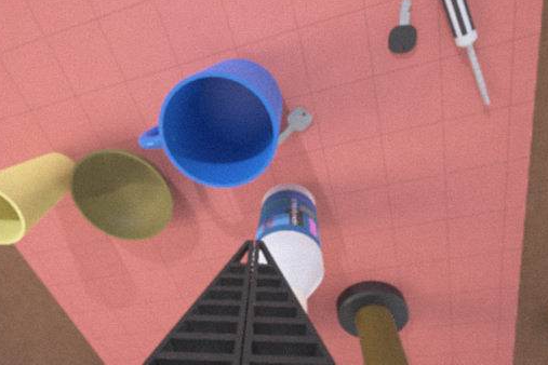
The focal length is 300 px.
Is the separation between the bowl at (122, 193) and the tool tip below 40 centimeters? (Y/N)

Y

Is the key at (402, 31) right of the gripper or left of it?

right

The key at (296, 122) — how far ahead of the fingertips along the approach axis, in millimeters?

174 millimeters

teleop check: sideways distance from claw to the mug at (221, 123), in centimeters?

left by 4.7 centimeters

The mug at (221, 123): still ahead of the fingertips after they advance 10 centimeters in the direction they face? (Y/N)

Y

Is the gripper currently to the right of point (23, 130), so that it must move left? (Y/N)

Y

